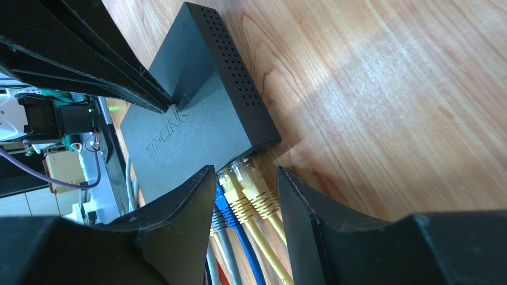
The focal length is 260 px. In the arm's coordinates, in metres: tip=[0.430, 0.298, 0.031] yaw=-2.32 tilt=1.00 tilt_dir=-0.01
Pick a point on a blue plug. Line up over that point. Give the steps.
Blue plug: at (225, 204)
Going straight down, the gripper lands at: (269, 164)
Error right in the picture ≈ -0.021 m
Error up in the picture ≈ -0.028 m
Picture right, in the arm's axes = (cos(yaw), sin(yaw)) = (cos(-2.32), sin(-2.32)) = (-0.681, -0.732)
Picture up, in the arm's axes = (-sin(yaw), cos(yaw)) = (0.732, -0.681)
Move = error right × picture right + error up × picture up = -0.021 × (-0.681, -0.732) + (-0.028) × (0.732, -0.681) = (-0.006, 0.034) m
Goal = tip + move = (0.430, 0.298) + (-0.006, 0.034) = (0.424, 0.332) m
Distance to move = √((-0.006)² + 0.034²) = 0.035 m
Lined up already (within 0.02 m)? 0.035 ≥ 0.02, so no
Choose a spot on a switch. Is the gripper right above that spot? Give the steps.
Switch: at (190, 118)
Going straight down, the gripper lands at: (269, 164)
Error right in the picture ≈ -0.046 m
Error up in the picture ≈ 0.028 m
Picture right, in the arm's axes = (cos(yaw), sin(yaw)) = (cos(-2.32), sin(-2.32)) = (-0.681, -0.732)
Picture up, in the arm's axes = (-sin(yaw), cos(yaw)) = (0.732, -0.681)
Move = error right × picture right + error up × picture up = -0.046 × (-0.681, -0.732) + 0.028 × (0.732, -0.681) = (0.052, 0.015) m
Goal = tip + move = (0.430, 0.298) + (0.052, 0.015) = (0.482, 0.313) m
Distance to move = √(0.052² + 0.015²) = 0.054 m
Lined up (within 0.02 m)? 0.054 ≥ 0.02, so no
